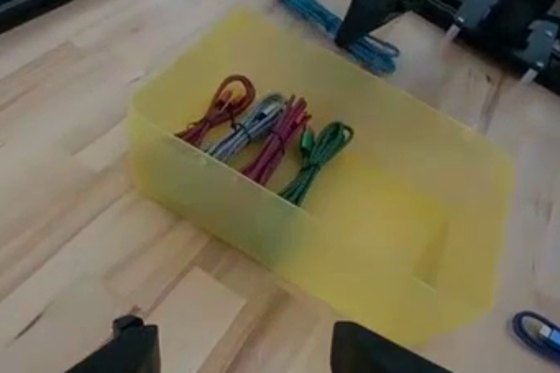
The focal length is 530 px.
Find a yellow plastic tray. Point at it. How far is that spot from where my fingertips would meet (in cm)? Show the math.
Where the fingertips would meet: pixel (255, 351), depth ≈ 11.0 cm
Yellow plastic tray: pixel (404, 178), depth ≈ 46.4 cm
Ahead = object depth − fingertip depth = 46.4 − 11.0 = 35.4 cm
Right of the fingertips ≈ 16.3 cm
Down from the fingertips ≈ -8.9 cm
Straight-line distance = √(ahead² + right² + down²) = √(35.4² + 16.3² + (-8.9)²) = 40.0 cm
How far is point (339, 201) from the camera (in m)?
0.434
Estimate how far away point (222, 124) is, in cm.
44.6
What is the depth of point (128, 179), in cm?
38.9
